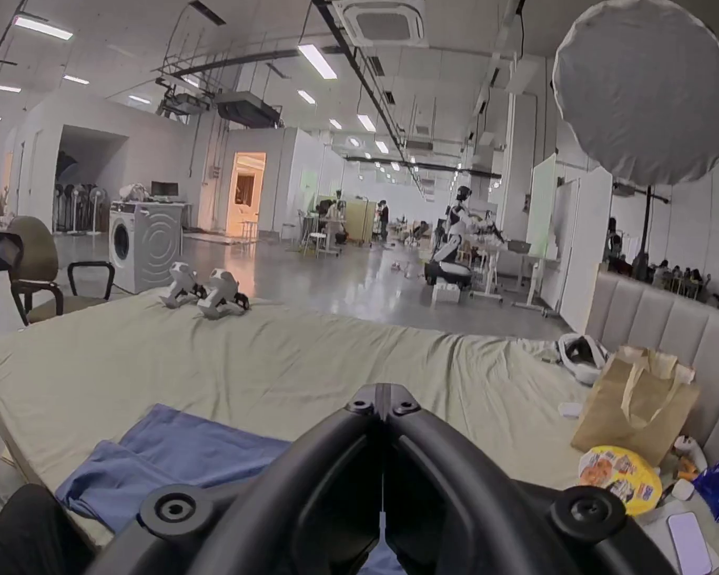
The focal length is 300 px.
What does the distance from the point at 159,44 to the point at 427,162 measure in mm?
7421

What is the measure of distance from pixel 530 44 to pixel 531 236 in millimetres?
4184

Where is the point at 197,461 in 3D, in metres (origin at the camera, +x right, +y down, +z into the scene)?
(-0.273, 0.293, 0.404)

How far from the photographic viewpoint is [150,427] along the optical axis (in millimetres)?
456

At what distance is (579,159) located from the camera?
502.4 cm

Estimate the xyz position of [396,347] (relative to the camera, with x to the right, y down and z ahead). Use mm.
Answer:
(125, 209, 1013)

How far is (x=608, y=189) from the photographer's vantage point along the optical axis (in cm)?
200.1

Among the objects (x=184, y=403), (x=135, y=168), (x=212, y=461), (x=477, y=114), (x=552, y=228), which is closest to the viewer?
(x=212, y=461)

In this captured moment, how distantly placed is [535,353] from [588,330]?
29.3cm

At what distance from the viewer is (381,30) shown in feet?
8.850

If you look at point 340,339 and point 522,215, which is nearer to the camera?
point 340,339

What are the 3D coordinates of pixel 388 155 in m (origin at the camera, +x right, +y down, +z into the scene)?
(0.739, -3.508, 7.427)

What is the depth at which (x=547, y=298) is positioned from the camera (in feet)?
12.118

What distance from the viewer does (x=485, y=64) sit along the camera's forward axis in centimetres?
508.7

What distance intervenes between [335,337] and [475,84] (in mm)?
7780

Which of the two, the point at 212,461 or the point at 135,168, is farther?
the point at 135,168

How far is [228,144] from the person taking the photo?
715.8 cm

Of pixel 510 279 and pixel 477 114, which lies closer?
pixel 510 279

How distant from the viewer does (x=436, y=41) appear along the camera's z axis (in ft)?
15.826

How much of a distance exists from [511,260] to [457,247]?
1740 mm

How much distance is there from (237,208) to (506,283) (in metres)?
6.768

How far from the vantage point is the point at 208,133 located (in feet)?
21.124

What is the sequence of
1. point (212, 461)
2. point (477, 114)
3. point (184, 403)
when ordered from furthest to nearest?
point (477, 114) > point (184, 403) > point (212, 461)
